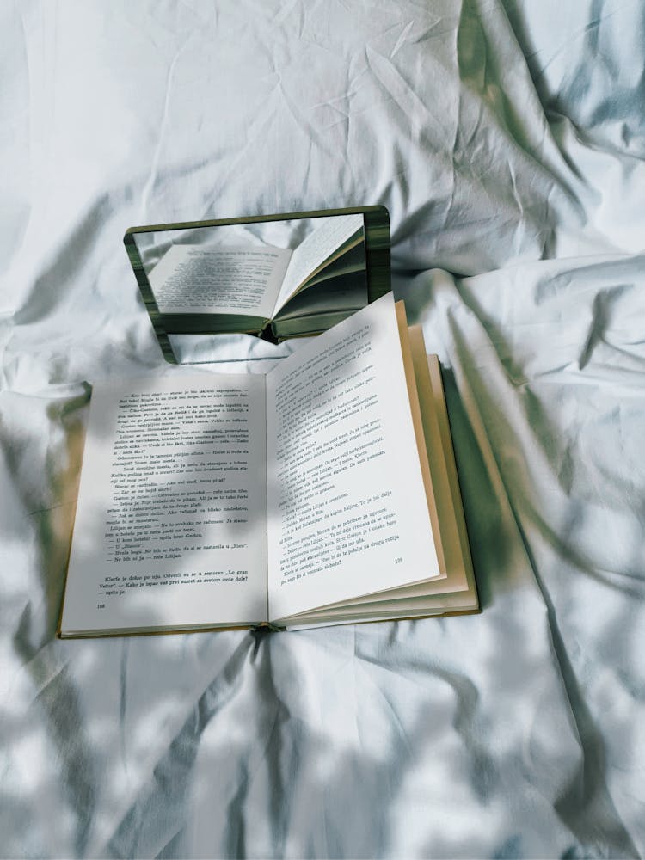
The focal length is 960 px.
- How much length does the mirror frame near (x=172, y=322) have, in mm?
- ~191 mm
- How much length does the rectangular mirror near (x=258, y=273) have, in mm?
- ~184 mm
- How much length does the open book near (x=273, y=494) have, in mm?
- ~256 mm
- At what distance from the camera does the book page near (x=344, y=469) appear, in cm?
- ~61.5 cm
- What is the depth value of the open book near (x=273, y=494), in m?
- ~0.650 m
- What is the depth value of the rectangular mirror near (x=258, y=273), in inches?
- ~28.5 in
